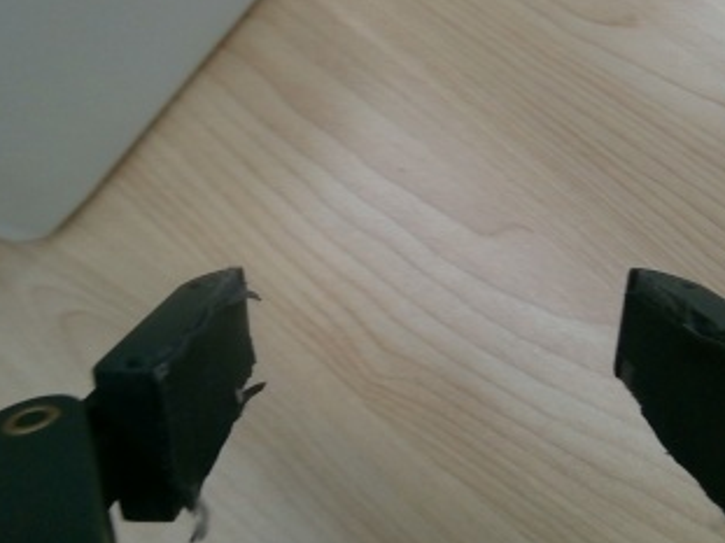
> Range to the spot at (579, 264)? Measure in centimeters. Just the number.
17.3
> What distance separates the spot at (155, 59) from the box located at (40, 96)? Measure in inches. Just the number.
1.5
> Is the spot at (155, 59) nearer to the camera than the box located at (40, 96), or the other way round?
box located at (40, 96)
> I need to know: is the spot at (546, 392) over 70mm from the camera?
yes
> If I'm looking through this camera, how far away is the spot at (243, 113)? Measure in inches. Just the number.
7.5
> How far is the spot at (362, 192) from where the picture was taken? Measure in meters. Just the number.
0.182
